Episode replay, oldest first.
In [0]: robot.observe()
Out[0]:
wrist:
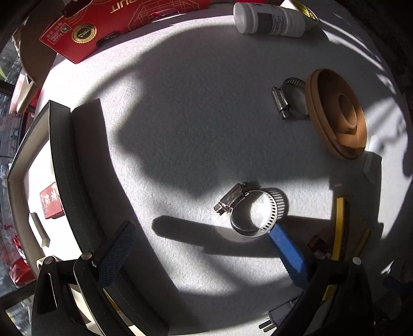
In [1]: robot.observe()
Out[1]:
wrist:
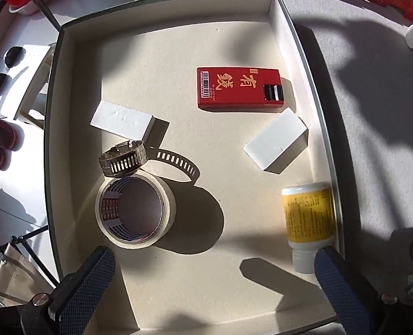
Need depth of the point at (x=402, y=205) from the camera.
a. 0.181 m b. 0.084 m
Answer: a. 0.181 m
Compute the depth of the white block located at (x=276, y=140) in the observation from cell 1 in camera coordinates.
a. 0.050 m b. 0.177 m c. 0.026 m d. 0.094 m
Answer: b. 0.177 m
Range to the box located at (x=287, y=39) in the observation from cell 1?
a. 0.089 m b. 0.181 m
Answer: b. 0.181 m
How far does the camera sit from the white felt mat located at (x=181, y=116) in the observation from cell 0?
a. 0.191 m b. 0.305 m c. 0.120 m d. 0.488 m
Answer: c. 0.120 m
